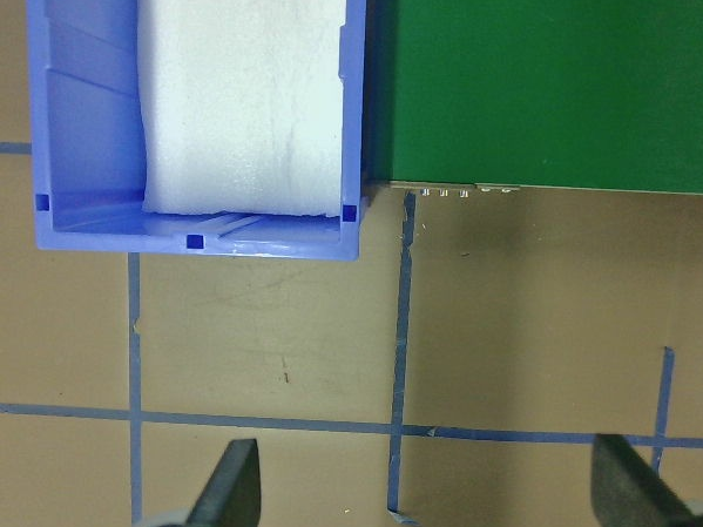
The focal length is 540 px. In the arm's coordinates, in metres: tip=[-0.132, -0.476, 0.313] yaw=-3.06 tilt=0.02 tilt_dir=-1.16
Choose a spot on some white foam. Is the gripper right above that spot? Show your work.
White foam: pixel (241, 85)
Going straight down, the gripper lands at: (397, 284)
Error right in the image ≈ -0.119 m
Error up in the image ≈ 0.165 m
Image right, in the arm's axes = (cos(yaw), sin(yaw)) = (cos(-3.06), sin(-3.06)) = (-0.997, -0.082)
Image up, in the arm's axes = (-sin(yaw), cos(yaw)) = (0.082, -0.997)
Move = error right · image right + error up · image up = -0.119 · (-0.997, -0.082) + 0.165 · (0.082, -0.997) = (0.132, -0.155) m
Target = tip + move = (-0.132, -0.476) + (0.132, -0.155) = (0.000, -0.631) m
Distance to move = √(0.132² + (-0.155)²) = 0.204 m
Lined up (within 0.02 m)? 0.204 ≥ 0.02, so no
